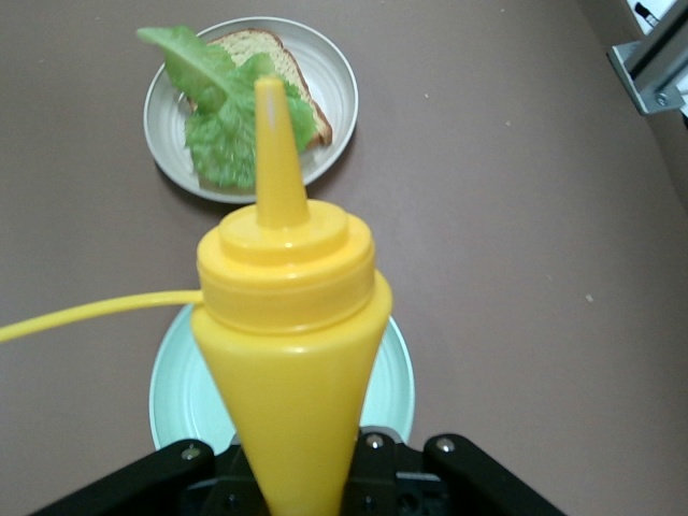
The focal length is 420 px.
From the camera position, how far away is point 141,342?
346 mm

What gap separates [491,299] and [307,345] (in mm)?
299

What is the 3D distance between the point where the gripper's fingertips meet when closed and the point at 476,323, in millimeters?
215

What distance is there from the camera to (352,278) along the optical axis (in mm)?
82

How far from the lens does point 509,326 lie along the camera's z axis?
34.1 cm

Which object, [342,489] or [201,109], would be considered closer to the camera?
[342,489]

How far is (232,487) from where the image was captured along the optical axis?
0.303 ft

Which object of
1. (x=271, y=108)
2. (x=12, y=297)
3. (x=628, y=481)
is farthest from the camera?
(x=12, y=297)

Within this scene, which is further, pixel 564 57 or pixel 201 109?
pixel 564 57

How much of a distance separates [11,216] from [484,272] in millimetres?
432

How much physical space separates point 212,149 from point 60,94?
202 mm

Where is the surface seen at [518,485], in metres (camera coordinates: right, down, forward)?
(0.040, 0.053, 0.097)

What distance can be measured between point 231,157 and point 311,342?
0.310 metres

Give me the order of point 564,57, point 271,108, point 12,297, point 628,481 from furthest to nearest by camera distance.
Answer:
point 564,57
point 12,297
point 628,481
point 271,108

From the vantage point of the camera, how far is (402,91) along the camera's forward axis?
0.406 metres

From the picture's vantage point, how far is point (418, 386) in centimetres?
33.0

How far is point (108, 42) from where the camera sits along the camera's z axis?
434 mm

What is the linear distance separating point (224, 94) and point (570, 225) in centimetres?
32.2

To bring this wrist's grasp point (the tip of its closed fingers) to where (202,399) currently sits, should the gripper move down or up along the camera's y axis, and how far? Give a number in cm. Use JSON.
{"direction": "down", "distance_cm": 4.9}

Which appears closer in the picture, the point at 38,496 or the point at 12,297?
the point at 38,496

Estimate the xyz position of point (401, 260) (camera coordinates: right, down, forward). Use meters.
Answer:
(0.047, 0.001, 0.359)

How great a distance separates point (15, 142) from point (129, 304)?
0.705 feet

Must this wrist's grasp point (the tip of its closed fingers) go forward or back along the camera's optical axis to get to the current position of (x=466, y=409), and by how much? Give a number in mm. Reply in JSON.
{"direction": "forward", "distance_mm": 160}

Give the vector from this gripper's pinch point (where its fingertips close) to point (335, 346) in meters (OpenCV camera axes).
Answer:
(0.009, -0.043, -0.082)

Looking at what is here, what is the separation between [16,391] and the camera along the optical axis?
13.29 inches

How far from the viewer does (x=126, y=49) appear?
0.431 m

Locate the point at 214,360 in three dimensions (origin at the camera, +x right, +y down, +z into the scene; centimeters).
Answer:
(-2.6, 2.0, 8.0)
